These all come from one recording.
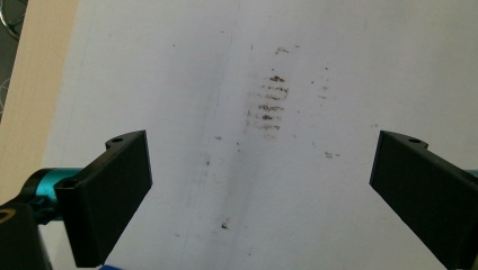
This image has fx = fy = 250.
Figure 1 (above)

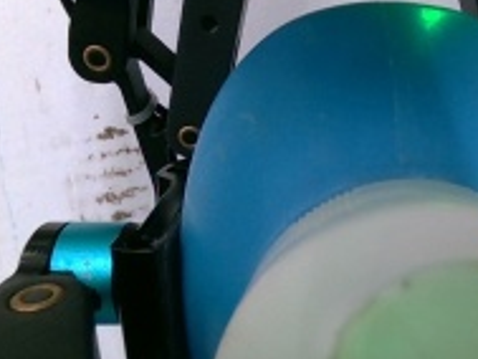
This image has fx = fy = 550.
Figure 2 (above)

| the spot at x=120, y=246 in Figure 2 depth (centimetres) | 8.5 |
